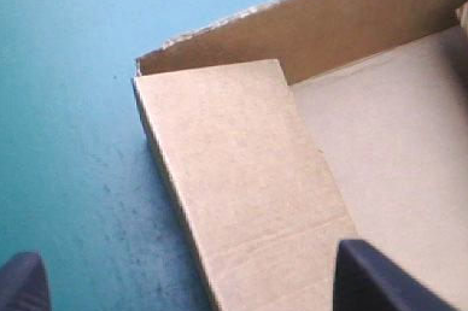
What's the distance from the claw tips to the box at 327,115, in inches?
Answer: 11.6 inches
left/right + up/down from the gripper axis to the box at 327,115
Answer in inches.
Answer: 3.8 inches right, then 2.2 inches down
